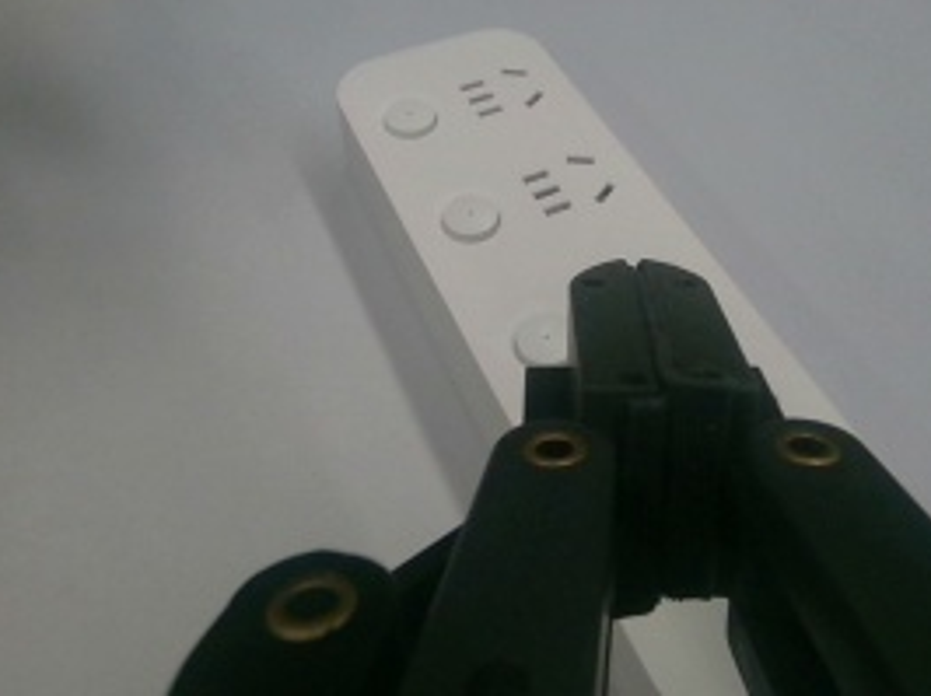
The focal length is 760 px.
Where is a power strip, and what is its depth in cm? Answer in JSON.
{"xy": [509, 197], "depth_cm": 20.5}
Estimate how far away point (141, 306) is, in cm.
21.5
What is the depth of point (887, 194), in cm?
25.7
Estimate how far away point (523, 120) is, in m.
0.223
